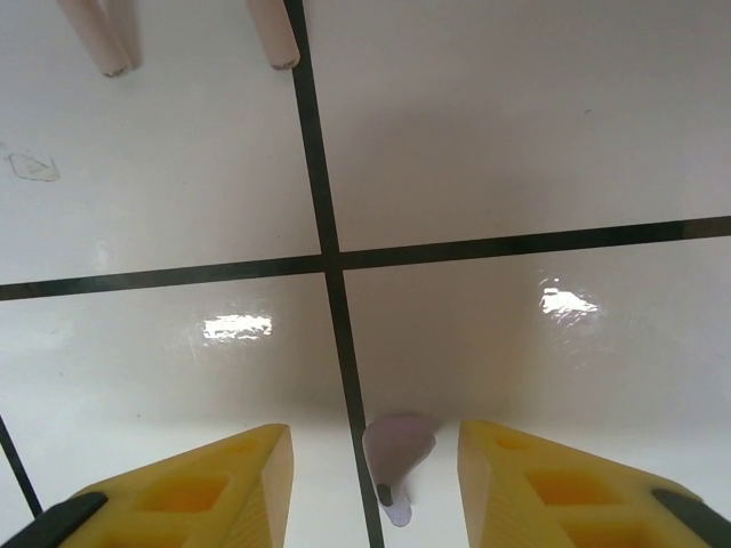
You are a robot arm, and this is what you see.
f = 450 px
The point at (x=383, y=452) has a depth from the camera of 10.4 centimetres.
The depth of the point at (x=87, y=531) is 5.6 centimetres.
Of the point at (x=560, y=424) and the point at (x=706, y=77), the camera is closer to the point at (x=706, y=77).
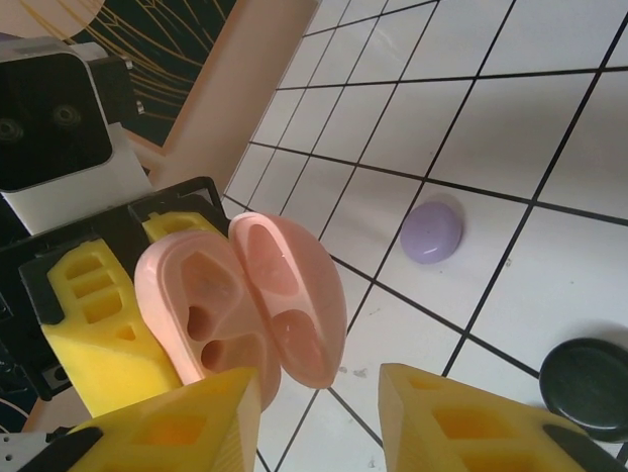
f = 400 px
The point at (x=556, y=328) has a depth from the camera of 23.1 centimetres.
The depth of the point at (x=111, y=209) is 15.5 centimetres.
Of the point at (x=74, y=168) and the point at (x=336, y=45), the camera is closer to the point at (x=74, y=168).
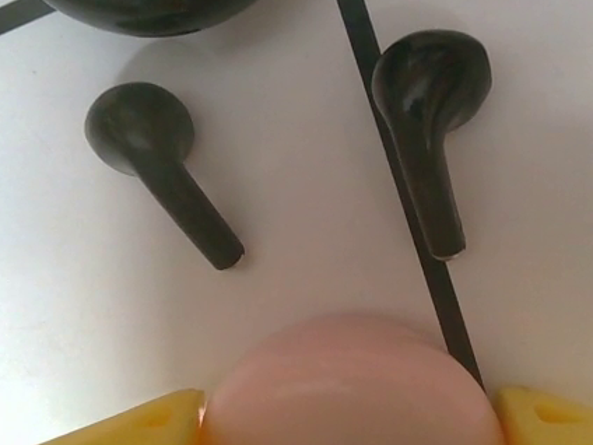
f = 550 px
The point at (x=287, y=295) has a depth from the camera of 9.5 centimetres.
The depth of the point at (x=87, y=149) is 9.7 centimetres.
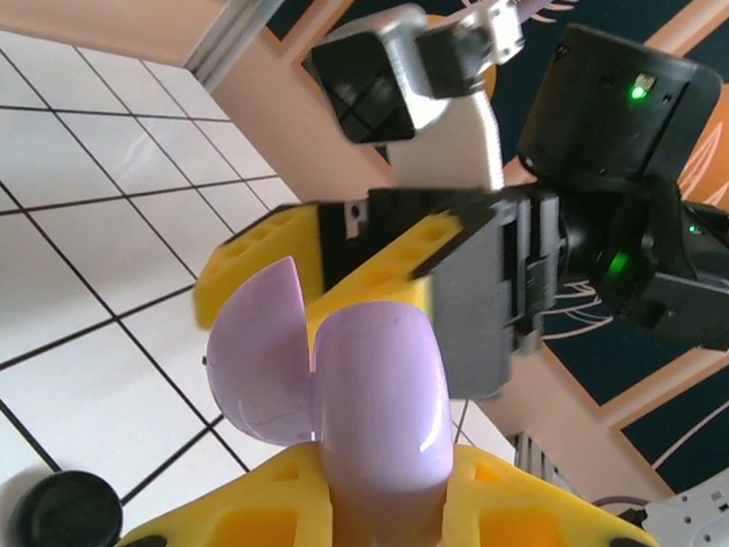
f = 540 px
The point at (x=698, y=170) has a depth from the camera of 64.8 centimetres.
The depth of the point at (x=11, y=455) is 27.0 centimetres.
